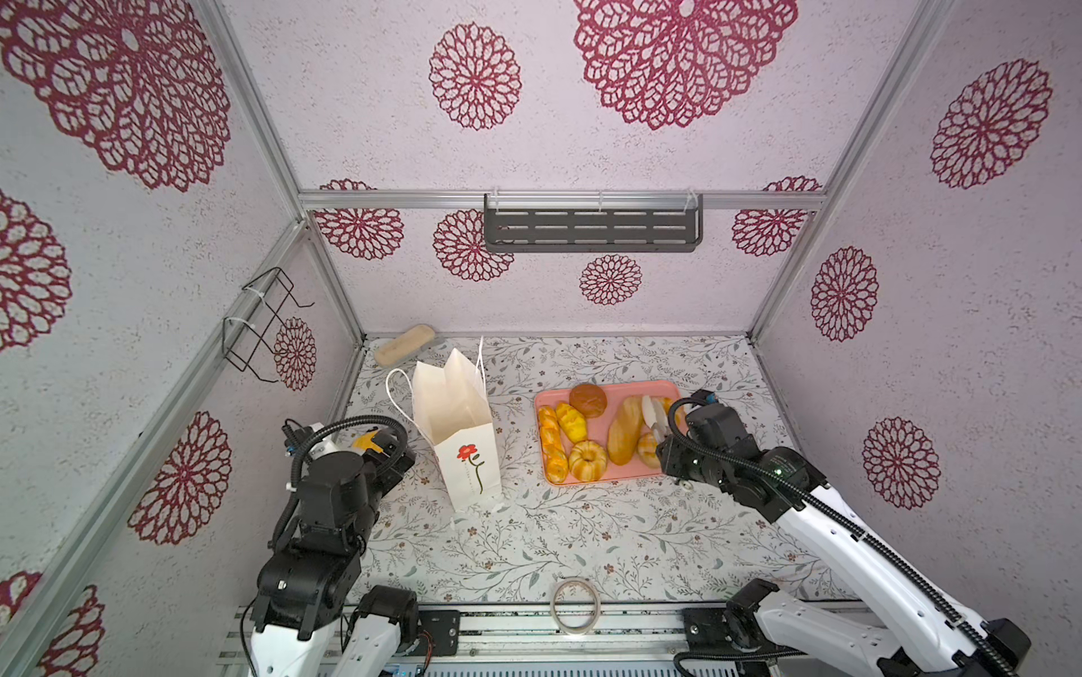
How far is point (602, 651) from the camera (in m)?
0.75
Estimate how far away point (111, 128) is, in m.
0.55
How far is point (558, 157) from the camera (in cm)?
88.9
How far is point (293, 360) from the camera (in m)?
0.97
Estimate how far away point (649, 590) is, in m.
0.81
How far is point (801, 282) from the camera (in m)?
1.09
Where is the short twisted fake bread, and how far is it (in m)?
(573, 422), 1.006 m
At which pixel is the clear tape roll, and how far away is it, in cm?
(596, 595), 78.0 cm
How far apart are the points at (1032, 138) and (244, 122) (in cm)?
126.9
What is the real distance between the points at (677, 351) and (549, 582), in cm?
72.0
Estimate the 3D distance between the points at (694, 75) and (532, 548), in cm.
96.0
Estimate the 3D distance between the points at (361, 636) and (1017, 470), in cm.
97.3
